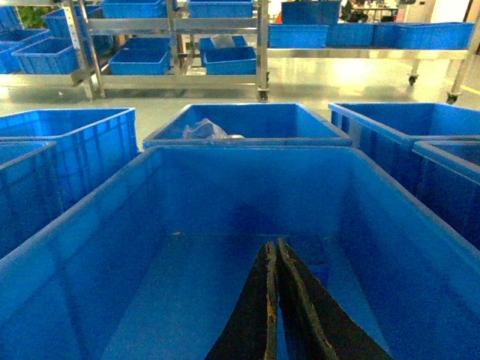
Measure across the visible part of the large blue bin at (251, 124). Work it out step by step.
Real size ≈ 34.0 cm
Edge pixels: (165, 126), (331, 124)
Apparent size = √((331 − 165)² + (126 − 124)²) = 166 px
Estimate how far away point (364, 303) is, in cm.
36.8
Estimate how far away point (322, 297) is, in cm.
7.5
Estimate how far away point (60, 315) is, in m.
0.24
